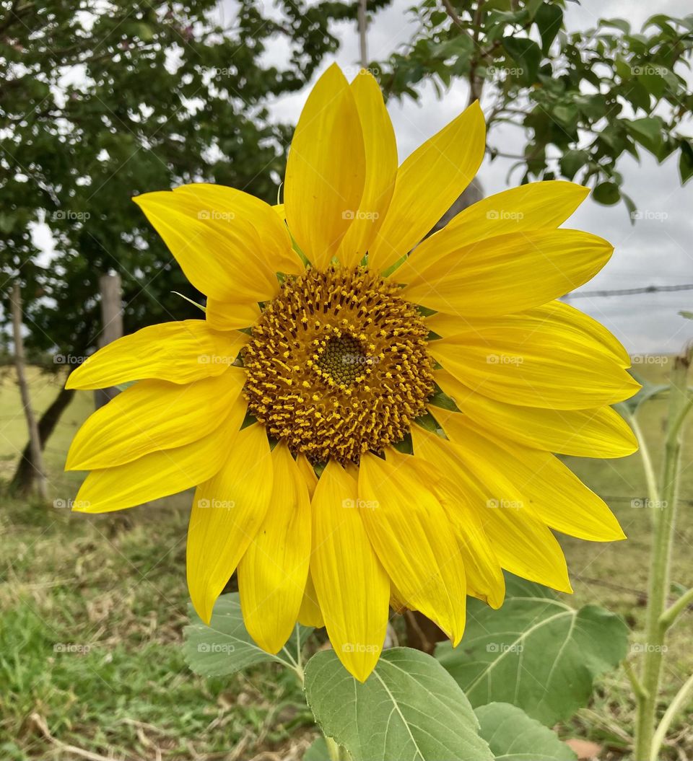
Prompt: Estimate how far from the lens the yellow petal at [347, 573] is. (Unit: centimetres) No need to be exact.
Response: 30 cm

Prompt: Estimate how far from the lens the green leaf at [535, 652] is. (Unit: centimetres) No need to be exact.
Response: 45 cm

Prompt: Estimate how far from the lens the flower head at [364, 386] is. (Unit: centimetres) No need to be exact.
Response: 34 cm

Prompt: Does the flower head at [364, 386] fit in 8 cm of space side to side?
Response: no

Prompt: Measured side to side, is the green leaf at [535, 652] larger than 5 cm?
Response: yes

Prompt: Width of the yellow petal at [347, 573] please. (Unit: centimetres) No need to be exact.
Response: 2 cm

